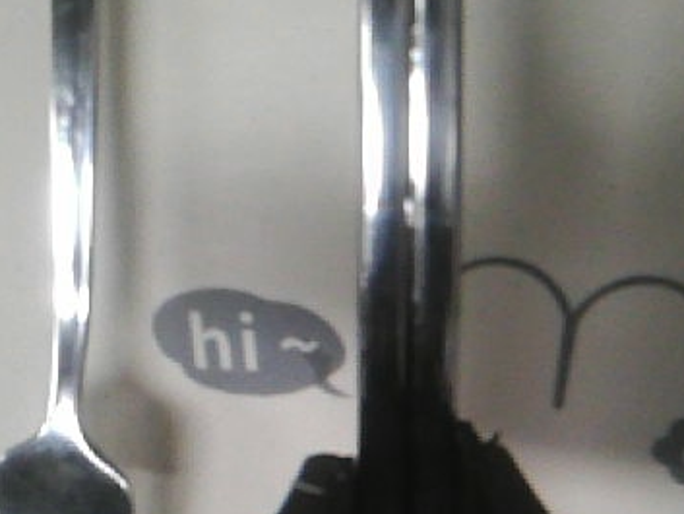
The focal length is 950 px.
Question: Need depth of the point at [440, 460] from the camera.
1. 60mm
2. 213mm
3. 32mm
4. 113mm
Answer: 4.

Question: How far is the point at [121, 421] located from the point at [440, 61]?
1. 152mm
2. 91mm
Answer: 2.

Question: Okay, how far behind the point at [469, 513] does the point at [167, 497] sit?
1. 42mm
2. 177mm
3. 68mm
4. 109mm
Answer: 3.

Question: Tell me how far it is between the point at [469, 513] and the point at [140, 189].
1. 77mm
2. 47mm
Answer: 1.

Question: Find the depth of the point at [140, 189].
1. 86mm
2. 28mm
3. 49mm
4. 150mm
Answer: 4.

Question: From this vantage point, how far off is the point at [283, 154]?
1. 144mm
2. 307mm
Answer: 1.

